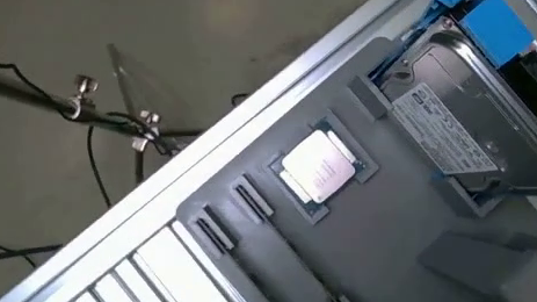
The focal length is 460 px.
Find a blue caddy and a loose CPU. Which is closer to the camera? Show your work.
Blue caddy: at (477, 120), depth ~ 22.1 cm
Loose CPU: at (319, 170), depth ~ 32.4 cm
Comparison: 22.1 < 32.4
Closer to the camera: blue caddy
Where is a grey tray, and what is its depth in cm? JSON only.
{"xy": [407, 242], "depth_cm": 33.4}
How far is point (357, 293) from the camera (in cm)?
33.3
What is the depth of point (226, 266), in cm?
33.6
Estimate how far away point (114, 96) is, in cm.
118.8
